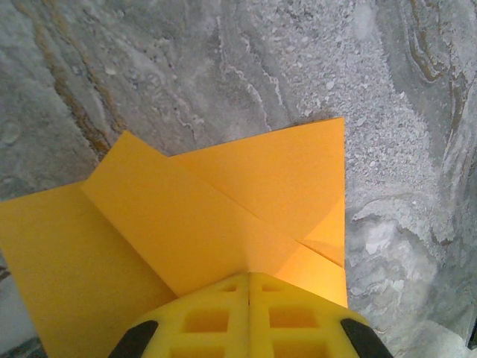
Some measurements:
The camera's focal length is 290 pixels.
<question>Estimate how far the paper at column 224, row 215 sits to the left or right of the gripper tips. [m] Leave out the unit. Use signs: + is left.</question>
<answer>0.006</answer>
